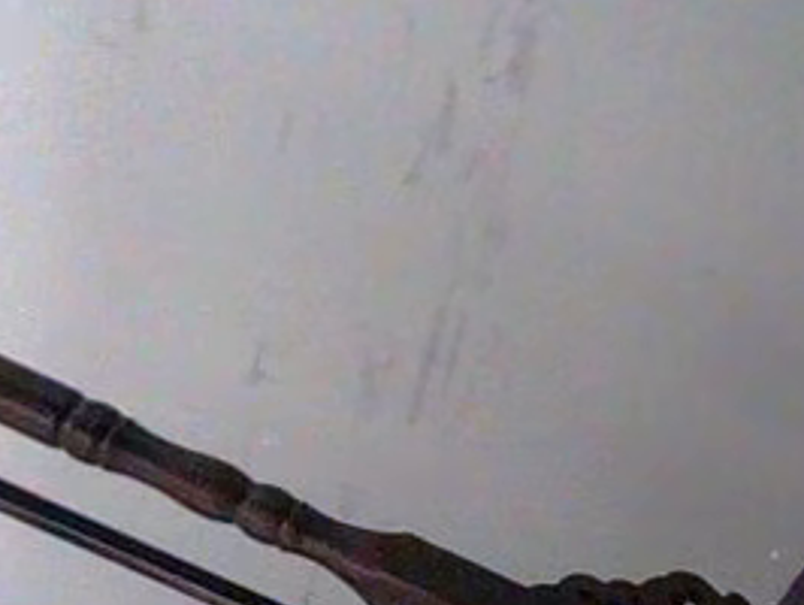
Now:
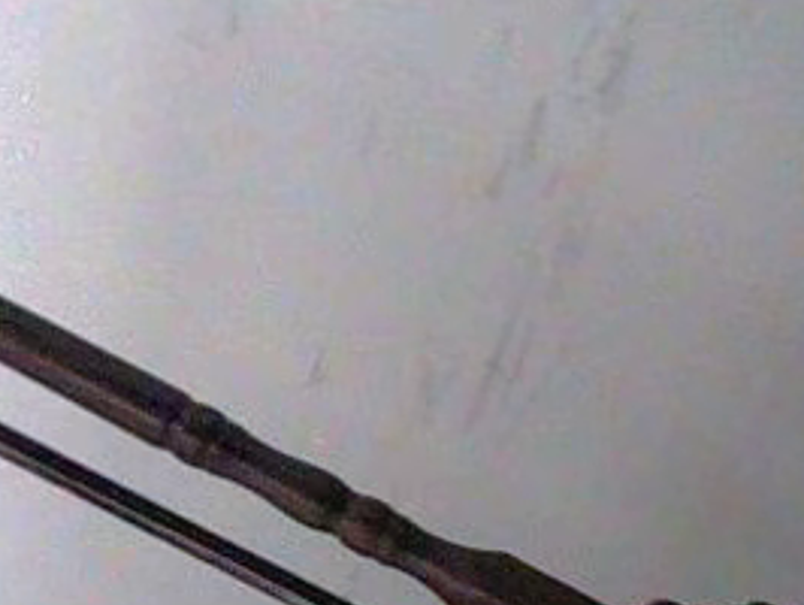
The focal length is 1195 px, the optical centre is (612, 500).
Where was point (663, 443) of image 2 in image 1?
[603, 424]
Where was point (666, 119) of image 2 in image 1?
[576, 95]
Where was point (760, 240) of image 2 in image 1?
[680, 213]
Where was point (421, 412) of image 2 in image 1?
[362, 407]
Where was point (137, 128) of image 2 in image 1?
[56, 135]
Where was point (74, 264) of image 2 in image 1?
[6, 276]
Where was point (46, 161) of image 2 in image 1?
out of view
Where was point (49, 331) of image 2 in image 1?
out of view
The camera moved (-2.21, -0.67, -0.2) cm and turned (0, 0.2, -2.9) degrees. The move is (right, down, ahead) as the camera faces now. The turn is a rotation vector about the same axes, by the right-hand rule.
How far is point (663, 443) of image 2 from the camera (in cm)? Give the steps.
In image 1: (603, 424)
Lens distortion: small
Corrected for the turn = (603, 424) rotated by (0, -0.2, 2.9) degrees = (603, 424)
Parallax in x = 603 - 663 = -60 px
Pixels from centre = 603 - 612 = -9 px
Depth = (focal length × move right - pixels from centre × move ahead) / parallax = (1195 × (-2.21) - (-9) × (-0.2)) / (-60) = (-2640.95 - 1.8) / (-60) = -2642.75 / (-60) = 44.0 cm
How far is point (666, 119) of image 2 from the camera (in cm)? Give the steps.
In image 1: (576, 95)
Lens distortion: small
Corrected for the turn = (576, 95) rotated by (0, -0.2, 2.9) degrees = (592, 94)
Parallax in x = 592 - 666 = -74 px
Pixels from centre = 592 - 612 = -20 px
Depth = (focal length × move right - pixels from centre × move ahead) / parallax = (1195 × (-2.21) - (-20) × (-0.2)) / (-74) = (-2640.95 - 4) / (-74) = -2644.95 / (-74) = 35.7 cm
